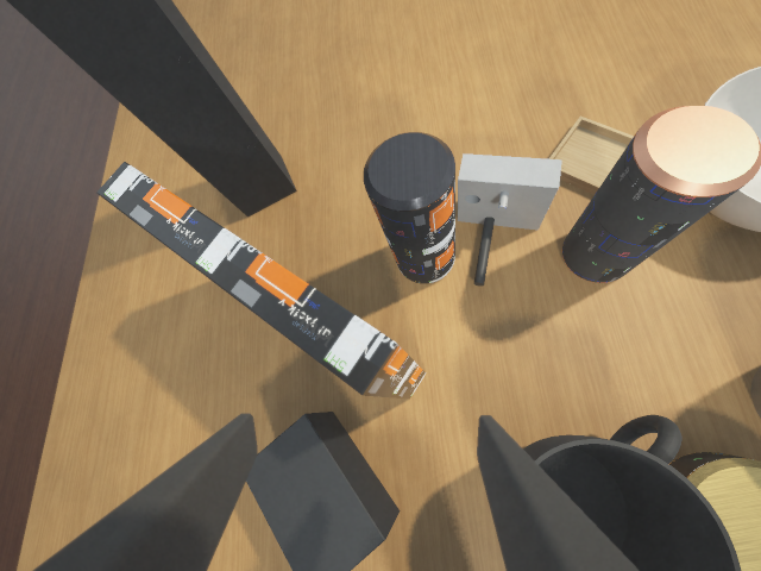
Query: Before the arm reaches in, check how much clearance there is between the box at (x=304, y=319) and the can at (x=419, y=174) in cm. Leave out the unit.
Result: 6.0
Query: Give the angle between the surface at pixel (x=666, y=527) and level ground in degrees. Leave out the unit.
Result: 84
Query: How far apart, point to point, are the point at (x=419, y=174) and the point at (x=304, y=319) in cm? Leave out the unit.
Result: 10.2
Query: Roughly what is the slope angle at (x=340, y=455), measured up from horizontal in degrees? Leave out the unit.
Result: 90
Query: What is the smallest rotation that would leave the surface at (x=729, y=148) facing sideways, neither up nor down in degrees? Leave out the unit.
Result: 90
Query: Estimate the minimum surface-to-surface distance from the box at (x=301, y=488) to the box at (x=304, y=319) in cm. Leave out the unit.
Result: 4.5
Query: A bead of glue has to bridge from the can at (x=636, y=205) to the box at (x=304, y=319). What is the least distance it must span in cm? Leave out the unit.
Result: 14.6
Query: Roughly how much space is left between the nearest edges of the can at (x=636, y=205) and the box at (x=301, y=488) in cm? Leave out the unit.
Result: 22.5
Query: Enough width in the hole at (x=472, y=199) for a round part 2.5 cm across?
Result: No.
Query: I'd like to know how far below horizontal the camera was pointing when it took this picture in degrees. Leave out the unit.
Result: 68
